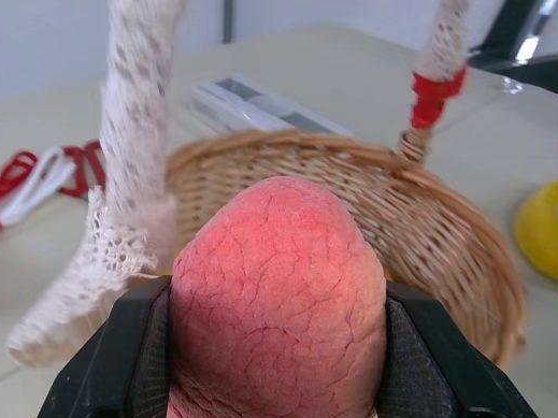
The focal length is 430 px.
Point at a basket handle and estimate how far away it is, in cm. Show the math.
Location: (439, 74)
Opposite edges: (414, 73), (461, 87)
Span in pixels = √((461 - 414)² + (87 - 73)²) = 49 px
Real span ≈ 2.4 cm
Distance = focal length · real span / span in pixels = 430 · 2.4 / 49 = 21.1 cm
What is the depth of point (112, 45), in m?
0.104
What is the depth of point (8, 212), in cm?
35.7
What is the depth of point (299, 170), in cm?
28.1
